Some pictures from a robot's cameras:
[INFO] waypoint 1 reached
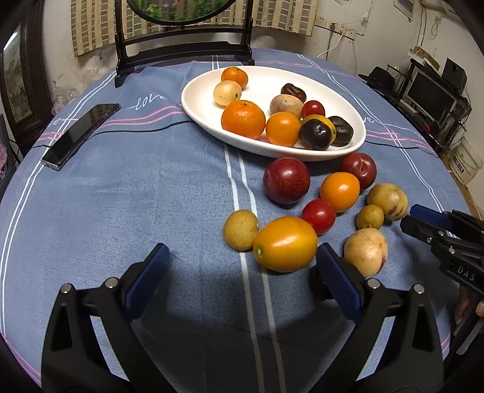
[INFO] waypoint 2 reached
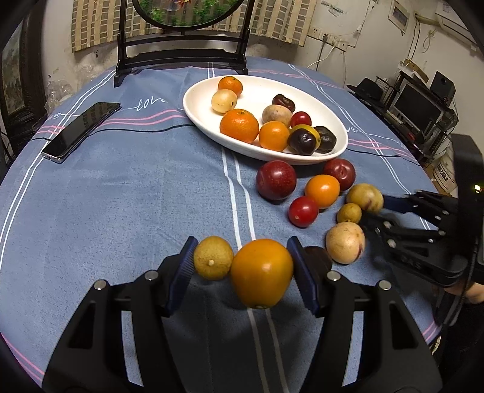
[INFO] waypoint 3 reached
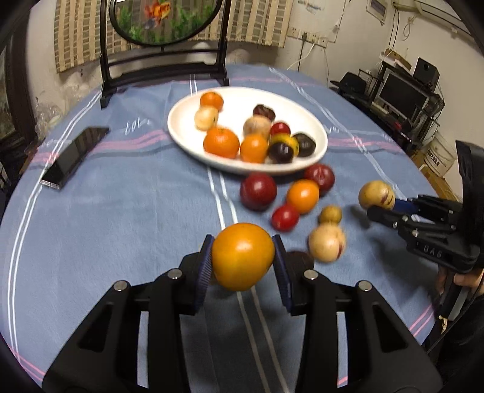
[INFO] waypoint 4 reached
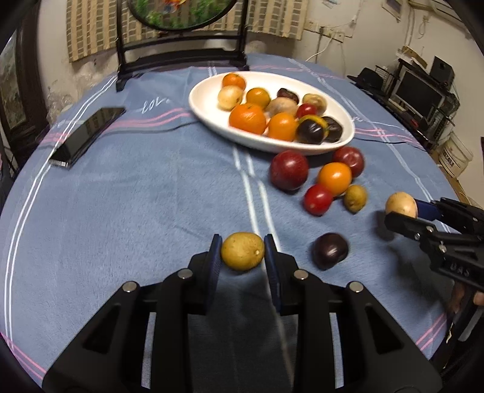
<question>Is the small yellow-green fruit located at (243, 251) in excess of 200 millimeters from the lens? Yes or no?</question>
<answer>no</answer>
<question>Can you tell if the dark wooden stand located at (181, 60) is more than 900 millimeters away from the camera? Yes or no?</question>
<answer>no</answer>
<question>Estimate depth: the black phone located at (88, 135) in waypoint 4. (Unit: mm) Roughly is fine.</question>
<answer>203 millimeters</answer>
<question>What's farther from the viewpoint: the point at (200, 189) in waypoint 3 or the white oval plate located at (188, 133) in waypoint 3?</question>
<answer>the white oval plate located at (188, 133) in waypoint 3</answer>
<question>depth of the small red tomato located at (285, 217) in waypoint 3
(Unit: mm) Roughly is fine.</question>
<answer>174 millimeters</answer>
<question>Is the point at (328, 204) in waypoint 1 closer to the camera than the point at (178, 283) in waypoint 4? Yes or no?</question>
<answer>no</answer>
